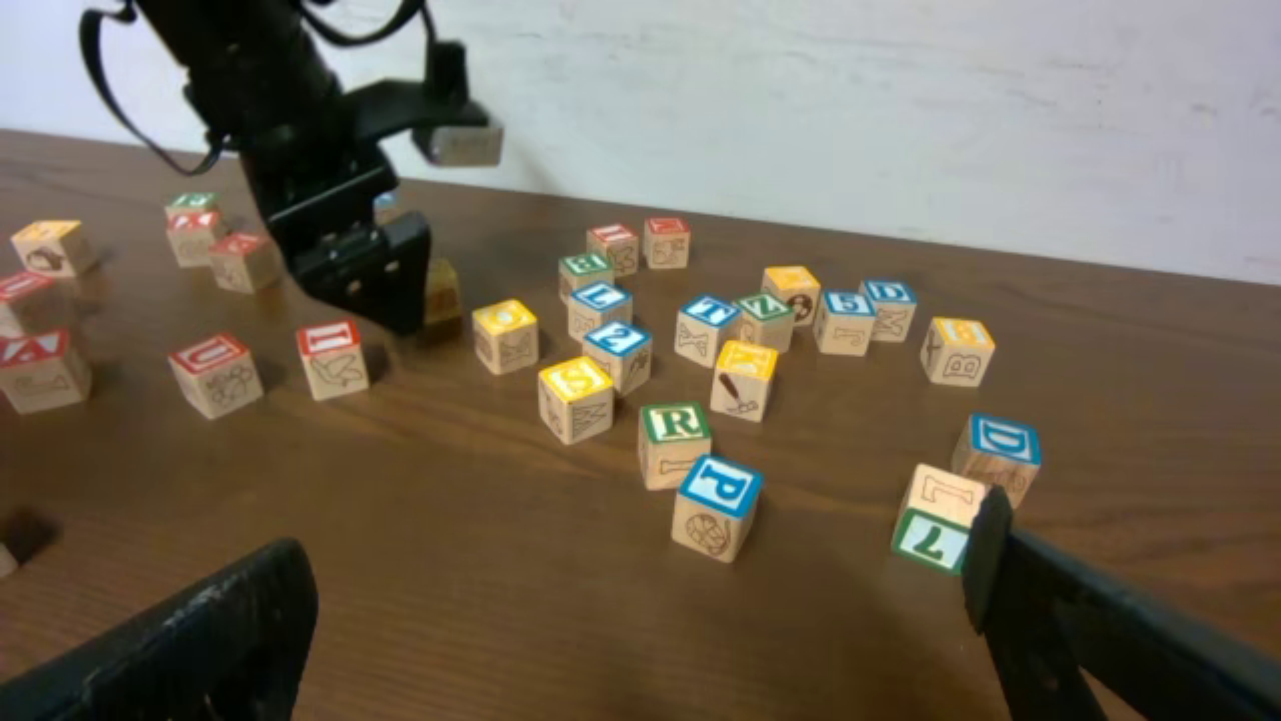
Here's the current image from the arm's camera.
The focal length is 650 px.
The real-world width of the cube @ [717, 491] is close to 0.032 metres.
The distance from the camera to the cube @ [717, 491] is 0.278 metres.
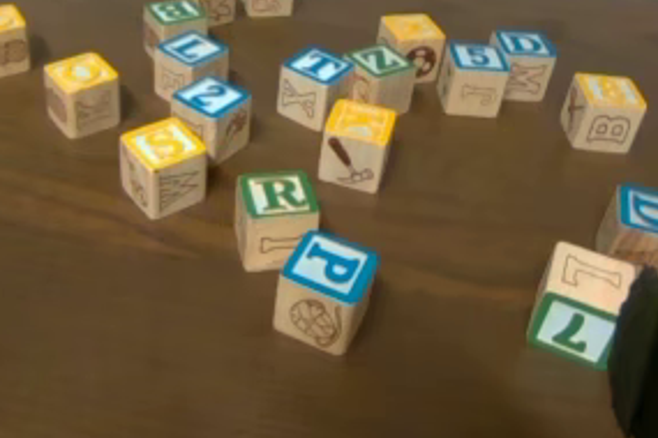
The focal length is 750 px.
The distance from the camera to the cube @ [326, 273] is 0.278 metres.
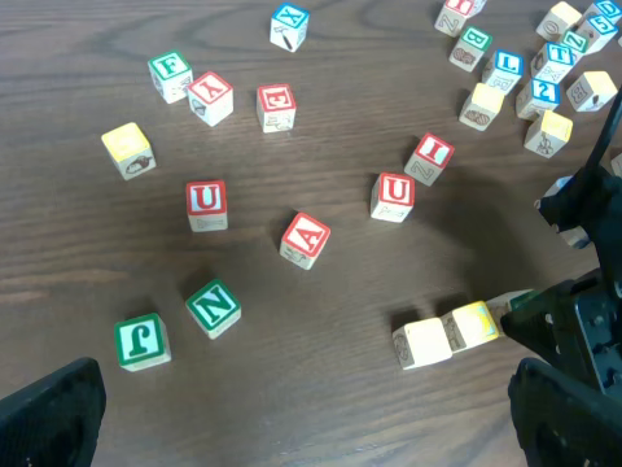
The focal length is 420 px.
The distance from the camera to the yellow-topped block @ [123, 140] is 0.345 metres.
